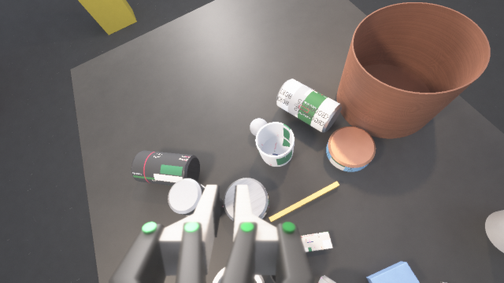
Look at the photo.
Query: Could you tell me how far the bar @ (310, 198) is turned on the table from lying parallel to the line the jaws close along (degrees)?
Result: Around 26°.
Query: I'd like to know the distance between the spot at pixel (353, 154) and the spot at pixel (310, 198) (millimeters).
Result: Around 114 mm.
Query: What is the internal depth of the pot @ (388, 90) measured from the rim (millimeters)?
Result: Around 149 mm.
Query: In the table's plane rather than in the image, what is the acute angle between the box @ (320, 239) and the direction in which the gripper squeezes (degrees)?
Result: Around 8°.
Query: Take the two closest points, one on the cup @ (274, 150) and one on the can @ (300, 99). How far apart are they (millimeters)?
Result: Around 44 mm.
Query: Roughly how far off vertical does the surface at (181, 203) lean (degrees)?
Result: Around 90°.
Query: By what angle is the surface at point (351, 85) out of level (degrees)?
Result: Around 90°.
